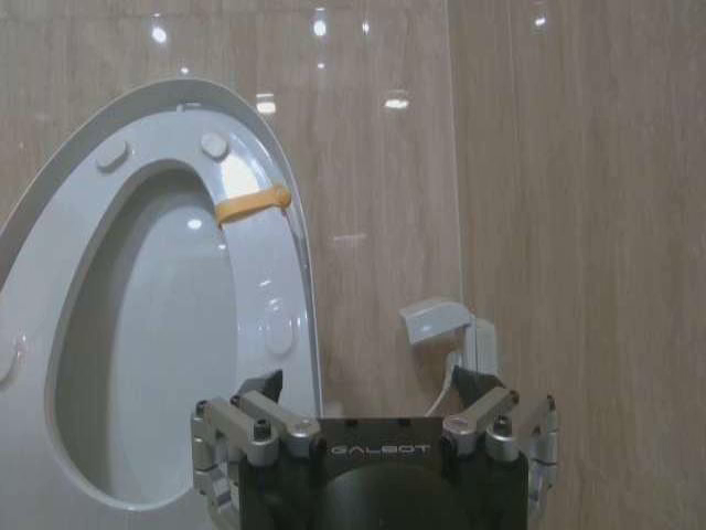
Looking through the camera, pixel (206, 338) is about 43.6 centimeters away.
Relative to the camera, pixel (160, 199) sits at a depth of 46.2 centimeters.
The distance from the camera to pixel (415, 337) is 53.1 centimeters.
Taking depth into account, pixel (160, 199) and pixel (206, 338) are 15.2 centimeters apart.
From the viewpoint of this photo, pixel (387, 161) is 57.5 centimeters away.
